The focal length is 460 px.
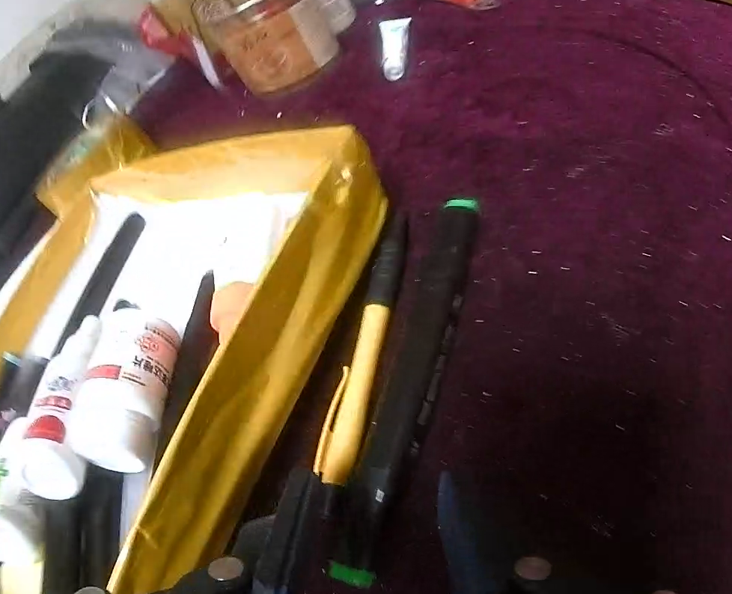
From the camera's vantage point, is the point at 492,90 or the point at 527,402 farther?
the point at 492,90

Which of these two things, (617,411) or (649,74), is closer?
(617,411)

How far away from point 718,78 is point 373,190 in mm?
232

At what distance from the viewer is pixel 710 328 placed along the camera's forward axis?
0.420 ft

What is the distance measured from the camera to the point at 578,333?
0.476ft

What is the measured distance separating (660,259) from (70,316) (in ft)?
0.989

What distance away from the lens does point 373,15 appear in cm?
37.0

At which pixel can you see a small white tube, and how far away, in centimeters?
(396, 44), 29.8 centimeters

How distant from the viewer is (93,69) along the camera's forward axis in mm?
1047

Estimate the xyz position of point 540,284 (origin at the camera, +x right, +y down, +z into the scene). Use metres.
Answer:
(0.064, -0.006, 0.161)

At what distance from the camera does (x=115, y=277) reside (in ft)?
0.830

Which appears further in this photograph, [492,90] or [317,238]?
[492,90]

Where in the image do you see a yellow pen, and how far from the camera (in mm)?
[362,369], 158 mm

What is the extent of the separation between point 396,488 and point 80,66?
1434mm

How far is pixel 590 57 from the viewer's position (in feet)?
0.780

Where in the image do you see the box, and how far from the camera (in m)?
(250, 377), 0.133 m

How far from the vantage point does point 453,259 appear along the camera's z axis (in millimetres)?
166

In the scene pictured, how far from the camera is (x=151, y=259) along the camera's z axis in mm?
248

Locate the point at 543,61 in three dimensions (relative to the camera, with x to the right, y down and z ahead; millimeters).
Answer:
(108, -152, 247)

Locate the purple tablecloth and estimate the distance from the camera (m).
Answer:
[706,250], 0.144 m

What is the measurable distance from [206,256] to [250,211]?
0.104 feet
